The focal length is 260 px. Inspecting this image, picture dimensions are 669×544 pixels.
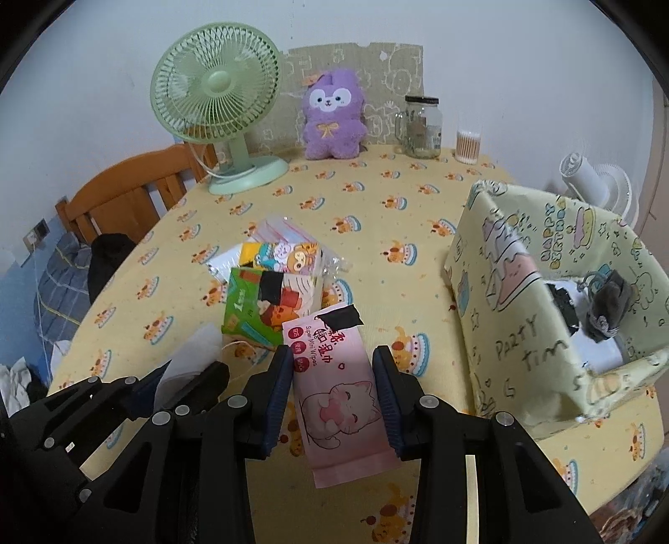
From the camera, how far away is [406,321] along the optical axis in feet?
0.653

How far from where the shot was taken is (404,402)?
78mm

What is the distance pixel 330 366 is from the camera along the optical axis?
4.66 inches

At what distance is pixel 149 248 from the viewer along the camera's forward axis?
334 millimetres

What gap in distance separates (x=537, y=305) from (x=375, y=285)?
158mm

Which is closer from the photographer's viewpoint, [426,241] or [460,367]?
[460,367]

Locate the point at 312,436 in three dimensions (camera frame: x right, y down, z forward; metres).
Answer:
(-0.009, 0.065, 0.100)

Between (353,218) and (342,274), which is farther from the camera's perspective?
(353,218)

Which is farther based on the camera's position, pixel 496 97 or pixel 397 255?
pixel 496 97

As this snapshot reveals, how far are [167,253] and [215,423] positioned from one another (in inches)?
13.02

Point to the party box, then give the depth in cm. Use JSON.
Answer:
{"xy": [523, 301], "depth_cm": 9.0}

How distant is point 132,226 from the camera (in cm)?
74.1

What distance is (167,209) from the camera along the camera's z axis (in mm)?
701

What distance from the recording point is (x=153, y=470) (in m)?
0.041

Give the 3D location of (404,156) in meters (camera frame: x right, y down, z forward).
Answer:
(0.159, -0.292, 0.503)

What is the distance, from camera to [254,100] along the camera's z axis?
1.055 ft

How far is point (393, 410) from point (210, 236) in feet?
1.100

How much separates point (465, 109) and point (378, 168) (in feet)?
1.117
